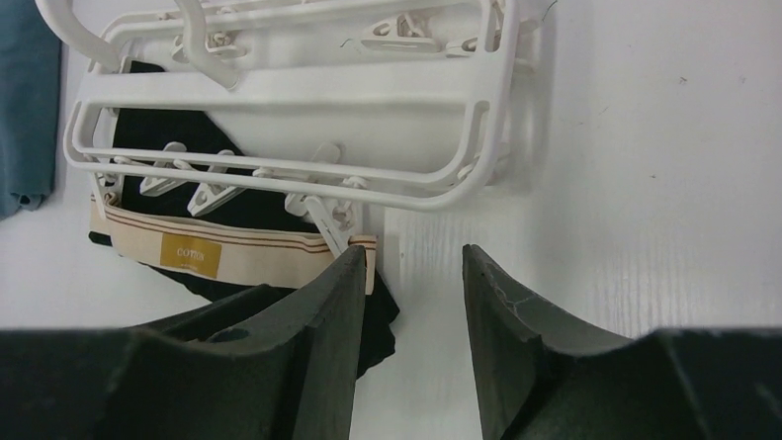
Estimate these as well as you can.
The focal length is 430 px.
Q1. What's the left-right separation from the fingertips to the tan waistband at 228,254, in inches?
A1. 4.9 in left

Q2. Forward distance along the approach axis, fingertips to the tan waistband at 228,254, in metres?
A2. 0.071 m

